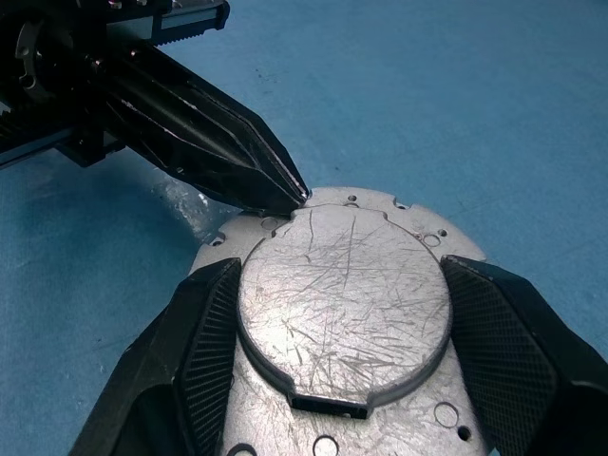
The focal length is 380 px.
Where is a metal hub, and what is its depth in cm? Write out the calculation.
Pixel: (345, 299)
Endpoints: (274, 232), (413, 388)
Size in pixels = sqrt((413 - 274)**2 + (388 - 232)**2) = 209 px
Actual size ~ 5.4 cm
Depth = focal length * actual size / size in pixels = 380 * 5.4 / 209 = 9.8 cm
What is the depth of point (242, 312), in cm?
9.3
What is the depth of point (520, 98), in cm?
24.9
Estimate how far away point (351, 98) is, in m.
0.237
